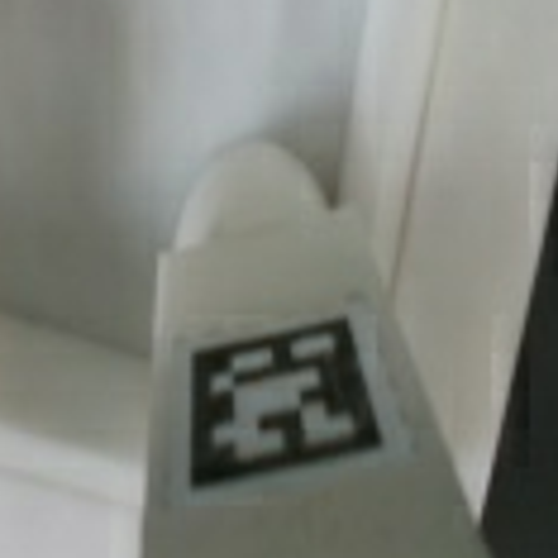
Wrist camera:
Let me know the depth of the point at (164,212). Measure in metres.
Answer: 0.142
Which lies at the greater depth: the point at (197,403) or the point at (159,226)?
Answer: point at (159,226)
In three-dimensional space, how far apart are the point at (164,212) and the point at (40,536) in metres?
Answer: 0.041
What distance separates the point at (488,417) from the camera in metres?
Answer: 0.128
